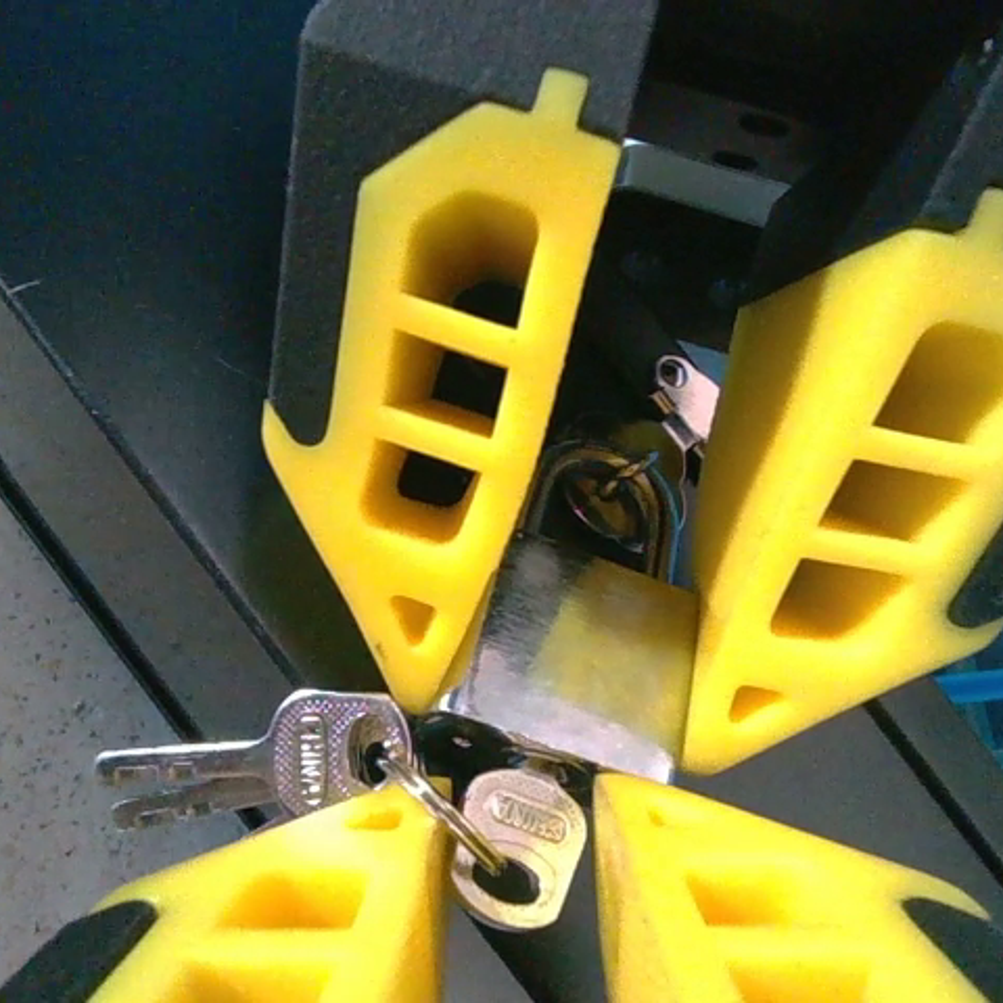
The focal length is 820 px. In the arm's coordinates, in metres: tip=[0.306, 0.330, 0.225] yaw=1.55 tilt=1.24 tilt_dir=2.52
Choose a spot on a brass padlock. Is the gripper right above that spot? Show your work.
Brass padlock: at (588, 652)
Going straight down, the gripper lands at: (523, 813)
Error right in the image ≈ -0.005 m (measured in the arm's xy plane; from this camera angle, the point appears right of the landing spot)
Error up in the image ≈ 0.016 m
Image right, in the arm's axes = (cos(yaw), sin(yaw)) = (cos(1.55), sin(1.55)) = (0.021, 1.000)
Image up, in the arm's axes = (-sin(yaw), cos(yaw)) = (-1.000, 0.021)
Move = error right × image right + error up × image up = -0.005 × (0.021, 1.000) + 0.016 × (-1.000, 0.021) = (-0.016, -0.005) m
Target = tip + move = (0.306, 0.330) + (-0.016, -0.005) = (0.290, 0.325) m
Distance to move = √((-0.016)² + (-0.005)²) = 0.017 m
Lined up (within 0.02 m)? 0.017 < 0.02, so yes
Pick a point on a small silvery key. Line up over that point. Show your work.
Small silvery key: at (529, 847)
Going straight down, the gripper lands at: (523, 813)
Error right in the image ≈ 0.000 m
Error up in the image ≈ -0.004 m
Image right, in the arm's axes = (cos(yaw), sin(yaw)) = (cos(1.55), sin(1.55)) = (0.021, 1.000)
Image up, in the arm's axes = (-sin(yaw), cos(yaw)) = (-1.000, 0.021)
Move = error right × image right + error up × image up = 0.000 × (0.021, 1.000) + (-0.004) × (-1.000, 0.021) = (0.004, 0.000) m
Target = tip + move = (0.306, 0.330) + (0.004, 0.000) = (0.310, 0.330) m
Distance to move = √(0.004² + 0.000²) = 0.004 m
Already lined up (within 0.02 m)? 0.004 < 0.02, so yes
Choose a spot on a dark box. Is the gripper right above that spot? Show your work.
Dark box: at (70, 314)
Going straight down, the gripper lands at: (523, 813)
Error right in the image ≈ -0.041 m
Error up in the image ≈ 0.062 m
Image right, in the arm's axes = (cos(yaw), sin(yaw)) = (cos(1.55), sin(1.55)) = (0.021, 1.000)
Image up, in the arm's axes = (-sin(yaw), cos(yaw)) = (-1.000, 0.021)
Move = error right × image right + error up × image up = -0.041 × (0.021, 1.000) + 0.062 × (-1.000, 0.021) = (-0.063, -0.040) m
Target = tip + move = (0.306, 0.330) + (-0.063, -0.040) = (0.243, 0.290) m
Distance to move = √((-0.063)² + (-0.040)²) = 0.075 m
Lined up (within 0.02 m)? 0.075 ≥ 0.02, so no
